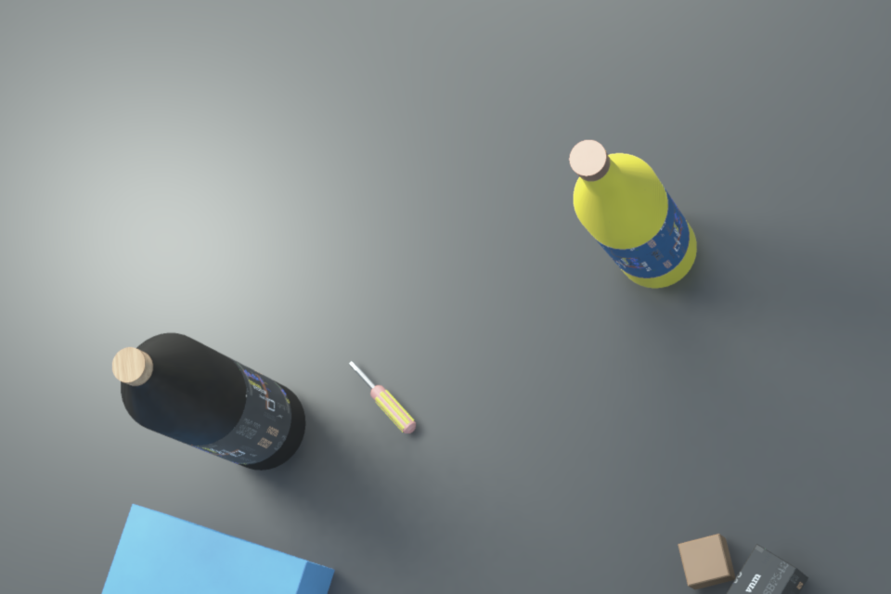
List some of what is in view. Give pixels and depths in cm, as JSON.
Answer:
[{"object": "bottle", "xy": [631, 215], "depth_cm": 174.3}, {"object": "screwdriver", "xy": [388, 403], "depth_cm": 197.1}]

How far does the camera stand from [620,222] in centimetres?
174.6

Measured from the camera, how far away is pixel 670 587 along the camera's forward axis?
1.871m

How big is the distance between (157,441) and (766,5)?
0.730 meters

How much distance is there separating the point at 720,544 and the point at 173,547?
509mm

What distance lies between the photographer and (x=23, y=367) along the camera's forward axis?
210.7 centimetres

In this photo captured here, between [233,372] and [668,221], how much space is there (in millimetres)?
409

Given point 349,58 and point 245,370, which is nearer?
point 245,370

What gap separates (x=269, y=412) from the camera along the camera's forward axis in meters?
1.915

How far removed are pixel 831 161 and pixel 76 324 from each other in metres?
0.771

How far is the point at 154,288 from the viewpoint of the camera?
6.841ft

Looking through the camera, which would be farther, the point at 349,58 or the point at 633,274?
the point at 349,58

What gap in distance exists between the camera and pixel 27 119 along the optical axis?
7.124 feet

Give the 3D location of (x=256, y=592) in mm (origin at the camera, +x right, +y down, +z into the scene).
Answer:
(-174, 272, 1898)

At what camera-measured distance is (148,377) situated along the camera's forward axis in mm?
1735

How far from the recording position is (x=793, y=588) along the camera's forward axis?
1795mm

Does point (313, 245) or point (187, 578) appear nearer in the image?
point (187, 578)

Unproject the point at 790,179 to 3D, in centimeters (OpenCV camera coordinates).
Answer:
(32.1, -10.9, 192.4)
